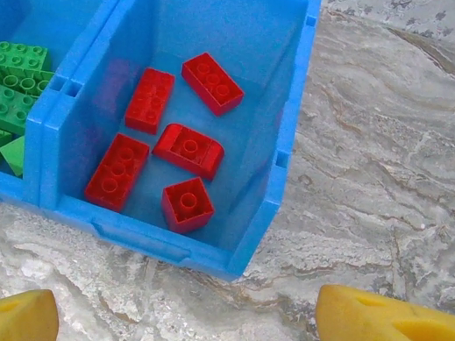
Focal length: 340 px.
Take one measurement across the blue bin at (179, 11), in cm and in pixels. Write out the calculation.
True size ≈ 15.1 cm
Edge pixels: (72, 74), (292, 144)
Size in the image = √((292 − 72)² + (144 − 74)²) = 231 px
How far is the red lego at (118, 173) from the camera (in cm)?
29.6
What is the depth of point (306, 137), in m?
0.36
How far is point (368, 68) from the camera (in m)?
0.42
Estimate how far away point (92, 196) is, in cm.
28.2
